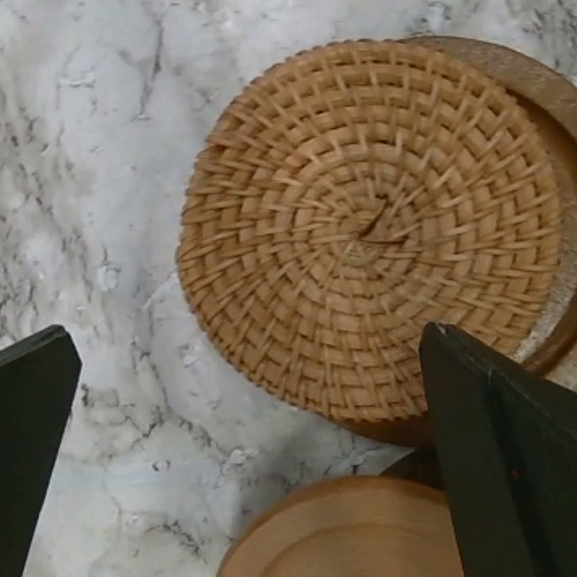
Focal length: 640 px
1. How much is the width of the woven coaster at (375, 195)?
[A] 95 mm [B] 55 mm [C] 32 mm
[A]
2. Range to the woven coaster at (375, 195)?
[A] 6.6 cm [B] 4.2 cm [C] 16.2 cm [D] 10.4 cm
[C]
